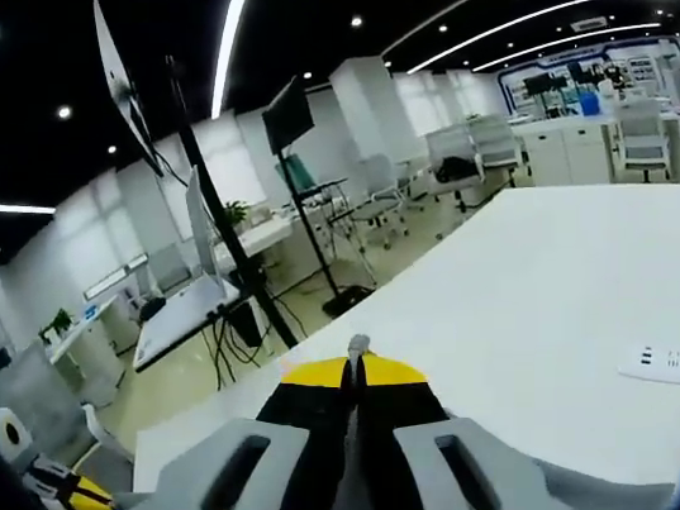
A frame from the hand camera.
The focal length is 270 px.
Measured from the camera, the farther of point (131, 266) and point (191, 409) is point (131, 266).
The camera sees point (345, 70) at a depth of 356 centimeters.
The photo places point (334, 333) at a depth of 46 centimeters.
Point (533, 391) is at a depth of 19 centimeters.
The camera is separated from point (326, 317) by 208 centimeters.
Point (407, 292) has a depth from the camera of 49 centimeters.
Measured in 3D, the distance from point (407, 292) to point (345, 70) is 431 centimeters.
